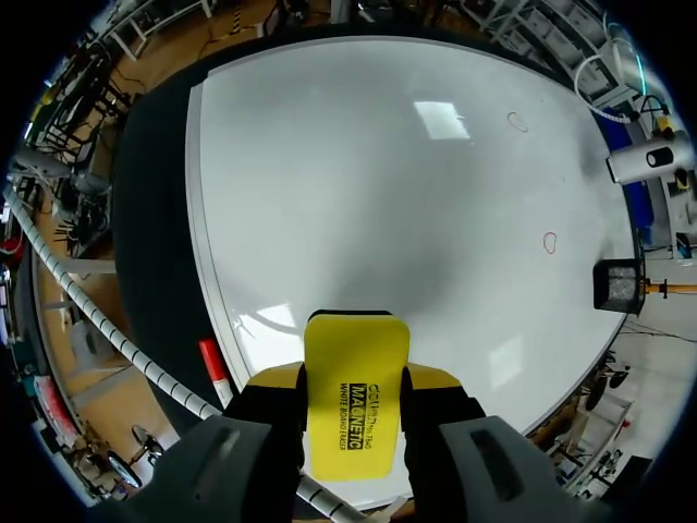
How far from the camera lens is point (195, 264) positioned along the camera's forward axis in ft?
0.53

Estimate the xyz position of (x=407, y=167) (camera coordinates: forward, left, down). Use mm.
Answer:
(181, -46, -86)

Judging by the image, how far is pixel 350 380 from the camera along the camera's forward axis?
9.1 centimetres

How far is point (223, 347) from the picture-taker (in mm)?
163

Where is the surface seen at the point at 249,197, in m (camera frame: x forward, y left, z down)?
(0.168, 0.085, -0.056)

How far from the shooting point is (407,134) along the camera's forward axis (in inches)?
7.19

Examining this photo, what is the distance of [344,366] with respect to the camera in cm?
9.2

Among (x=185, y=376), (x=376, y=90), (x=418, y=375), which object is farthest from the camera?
(x=376, y=90)

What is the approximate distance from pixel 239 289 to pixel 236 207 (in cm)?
6.7

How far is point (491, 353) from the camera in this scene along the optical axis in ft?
0.61

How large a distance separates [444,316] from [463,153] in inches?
6.20

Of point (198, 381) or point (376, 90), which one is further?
point (376, 90)

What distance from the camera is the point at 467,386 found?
183 millimetres

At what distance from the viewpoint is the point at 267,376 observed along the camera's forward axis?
8.3cm

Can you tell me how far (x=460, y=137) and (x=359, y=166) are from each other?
0.373 ft

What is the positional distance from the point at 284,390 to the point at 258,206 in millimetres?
143

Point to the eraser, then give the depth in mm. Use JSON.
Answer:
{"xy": [356, 384], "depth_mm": 91}

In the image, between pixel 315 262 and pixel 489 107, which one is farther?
pixel 489 107
